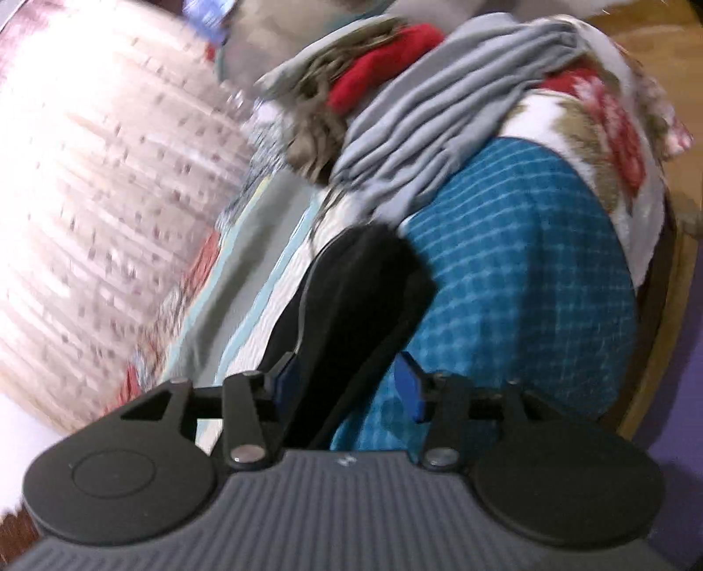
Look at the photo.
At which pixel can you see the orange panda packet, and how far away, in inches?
not in this picture
Next, the distance between point (389, 160) and point (188, 73). Measure in inches. Roughly is fine.
57
Verify: point (157, 61) has smaller depth from the camera than the red garment.
no
